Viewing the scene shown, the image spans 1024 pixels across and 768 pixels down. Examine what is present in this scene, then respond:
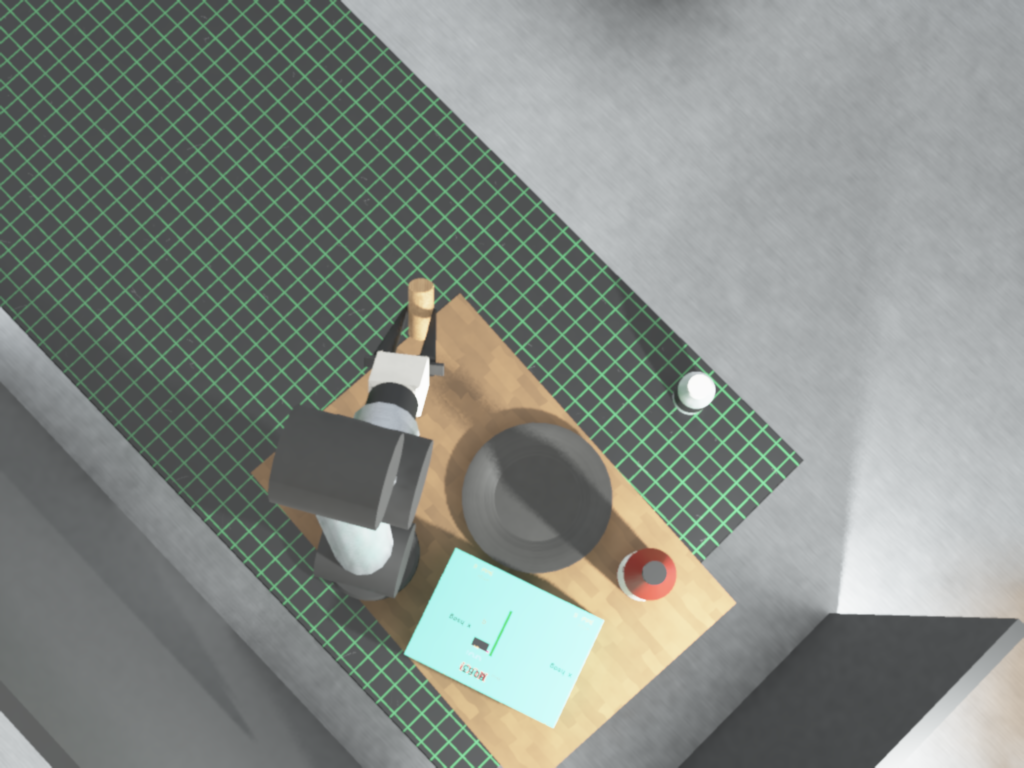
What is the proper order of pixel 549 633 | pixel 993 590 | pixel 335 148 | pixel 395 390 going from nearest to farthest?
pixel 395 390 < pixel 549 633 < pixel 335 148 < pixel 993 590

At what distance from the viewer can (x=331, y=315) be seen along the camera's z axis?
2.078 meters

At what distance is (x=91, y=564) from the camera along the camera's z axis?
229.9cm

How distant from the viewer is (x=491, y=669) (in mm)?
1944

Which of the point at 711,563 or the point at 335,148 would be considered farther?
the point at 711,563

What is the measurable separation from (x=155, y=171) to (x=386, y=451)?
876 millimetres

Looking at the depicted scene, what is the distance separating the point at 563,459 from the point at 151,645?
0.678 metres

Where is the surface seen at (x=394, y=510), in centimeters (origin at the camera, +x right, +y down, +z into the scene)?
(-12.2, 13.1, 154.5)

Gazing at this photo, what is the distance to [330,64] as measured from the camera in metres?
2.131

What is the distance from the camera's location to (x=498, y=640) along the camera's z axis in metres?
1.950

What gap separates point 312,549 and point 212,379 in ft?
0.898

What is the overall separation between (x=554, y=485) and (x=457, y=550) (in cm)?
16.9

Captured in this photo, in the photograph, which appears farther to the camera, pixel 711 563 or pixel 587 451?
pixel 711 563

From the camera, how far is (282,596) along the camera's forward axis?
79.57 inches

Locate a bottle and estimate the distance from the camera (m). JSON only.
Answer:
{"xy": [646, 574], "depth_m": 1.837}

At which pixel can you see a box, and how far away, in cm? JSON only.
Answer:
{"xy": [504, 637], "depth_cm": 195.0}

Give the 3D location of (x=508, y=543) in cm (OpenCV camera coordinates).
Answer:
(-0.5, 21.6, 202.2)

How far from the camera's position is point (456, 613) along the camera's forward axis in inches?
76.95

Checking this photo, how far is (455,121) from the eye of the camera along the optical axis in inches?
83.43
